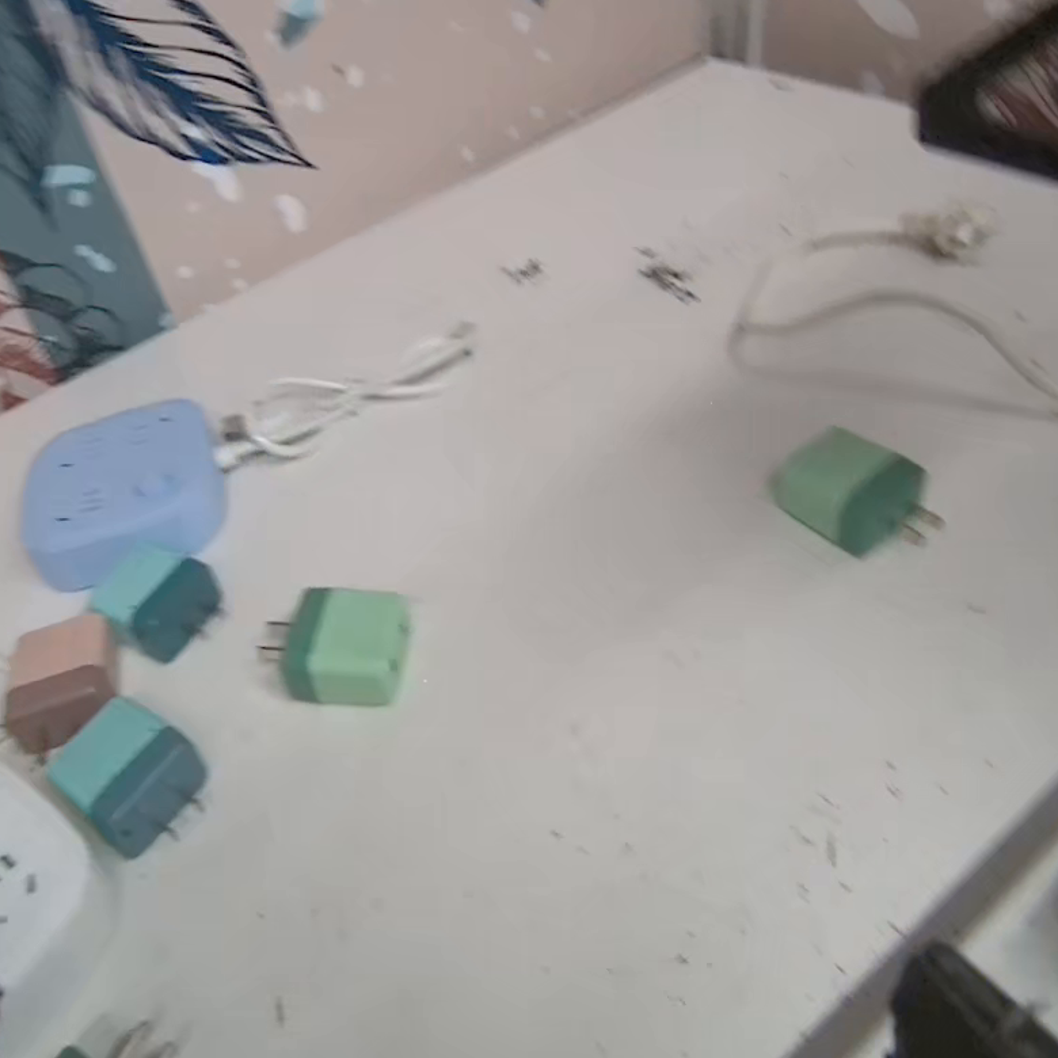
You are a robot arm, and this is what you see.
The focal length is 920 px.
Operator: To slide the green plug @ <852, 488> horizontally in the image until it touches the teal plug @ <156, 596>, which way does the green plug @ <852, 488> move, left or right?
Robot: left
Operator: Sliding the teal plug @ <156, 596> toward the green plug @ <852, 488>? Push it right or left, as the camera sees it?
Robot: right
